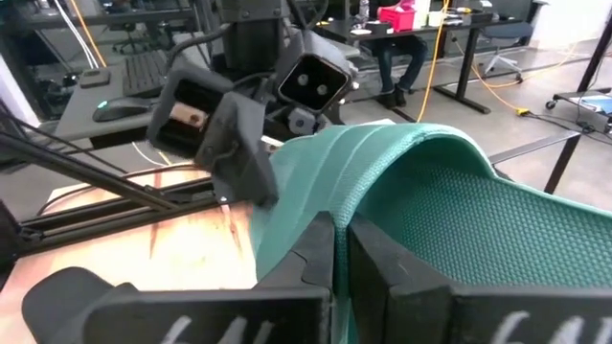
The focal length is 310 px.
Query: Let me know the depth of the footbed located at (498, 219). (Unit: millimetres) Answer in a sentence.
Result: Measured from the camera, the footbed located at (498, 219) is 144 mm away.
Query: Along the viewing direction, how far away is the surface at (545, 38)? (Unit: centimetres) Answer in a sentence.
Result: The depth of the surface at (545, 38) is 351.6 cm.
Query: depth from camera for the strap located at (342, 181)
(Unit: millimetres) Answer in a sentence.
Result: Relative to the camera, the strap located at (342, 181) sits at a depth of 112 mm.
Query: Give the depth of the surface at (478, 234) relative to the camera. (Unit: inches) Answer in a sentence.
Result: Seen from the camera, the surface at (478, 234) lies at a depth of 5.8 in.
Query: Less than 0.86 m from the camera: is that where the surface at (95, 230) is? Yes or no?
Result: Yes.
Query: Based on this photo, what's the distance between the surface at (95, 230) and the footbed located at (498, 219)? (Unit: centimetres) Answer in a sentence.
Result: The footbed located at (498, 219) lies at a distance from the surface at (95, 230) of about 56.5 cm.
